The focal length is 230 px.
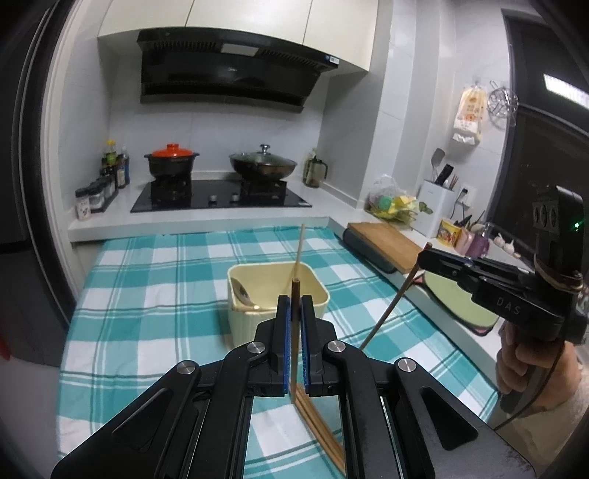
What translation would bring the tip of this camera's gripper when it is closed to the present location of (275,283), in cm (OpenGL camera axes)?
(-3.5, -4.5, -32.6)

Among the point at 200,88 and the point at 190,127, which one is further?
the point at 190,127

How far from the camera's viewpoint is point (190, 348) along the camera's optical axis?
35.5 cm

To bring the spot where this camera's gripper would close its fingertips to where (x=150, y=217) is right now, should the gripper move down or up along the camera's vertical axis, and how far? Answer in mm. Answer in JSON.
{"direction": "up", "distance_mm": 124}

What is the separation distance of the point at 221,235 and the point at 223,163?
0.627 meters

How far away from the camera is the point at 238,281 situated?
418 millimetres

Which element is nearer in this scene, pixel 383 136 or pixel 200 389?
pixel 200 389

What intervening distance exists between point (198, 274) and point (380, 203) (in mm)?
809

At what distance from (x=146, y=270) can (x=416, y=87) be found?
134.0 cm

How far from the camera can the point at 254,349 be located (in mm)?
75

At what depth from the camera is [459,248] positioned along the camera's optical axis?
82.4cm

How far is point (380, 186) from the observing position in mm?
1009

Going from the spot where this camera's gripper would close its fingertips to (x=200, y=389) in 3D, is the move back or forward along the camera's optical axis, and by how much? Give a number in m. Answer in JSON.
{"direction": "back", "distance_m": 0.071}

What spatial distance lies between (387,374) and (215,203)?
86.3 centimetres

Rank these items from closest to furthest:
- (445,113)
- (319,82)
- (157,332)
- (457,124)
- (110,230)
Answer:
(157,332)
(110,230)
(457,124)
(445,113)
(319,82)

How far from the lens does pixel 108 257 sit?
0.505m

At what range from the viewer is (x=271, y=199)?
0.985m

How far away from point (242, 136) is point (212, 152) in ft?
0.626

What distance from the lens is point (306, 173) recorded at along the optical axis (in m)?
1.342

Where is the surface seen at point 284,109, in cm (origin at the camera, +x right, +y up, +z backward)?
(-5.0, 77.4, -114.5)

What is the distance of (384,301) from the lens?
1.863ft

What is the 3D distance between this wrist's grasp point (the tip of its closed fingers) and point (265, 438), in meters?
0.271

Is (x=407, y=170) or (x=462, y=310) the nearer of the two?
(x=462, y=310)

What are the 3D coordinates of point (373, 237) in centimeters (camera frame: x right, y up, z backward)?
(27.2, 2.1, -73.6)

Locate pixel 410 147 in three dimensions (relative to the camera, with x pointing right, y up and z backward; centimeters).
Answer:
(57.5, 46.9, -93.2)

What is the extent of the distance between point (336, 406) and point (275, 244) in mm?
544

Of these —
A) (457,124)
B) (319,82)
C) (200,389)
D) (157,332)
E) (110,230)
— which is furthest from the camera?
(319,82)
